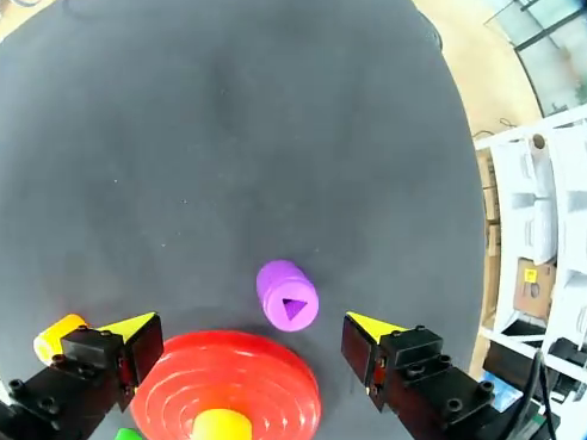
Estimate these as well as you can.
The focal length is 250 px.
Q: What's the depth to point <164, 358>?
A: approximately 14.6 cm
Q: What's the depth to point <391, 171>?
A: approximately 19.8 cm
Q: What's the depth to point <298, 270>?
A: approximately 16.8 cm
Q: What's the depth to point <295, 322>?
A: approximately 13.2 cm
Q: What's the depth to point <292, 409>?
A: approximately 15.7 cm
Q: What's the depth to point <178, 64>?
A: approximately 17.0 cm
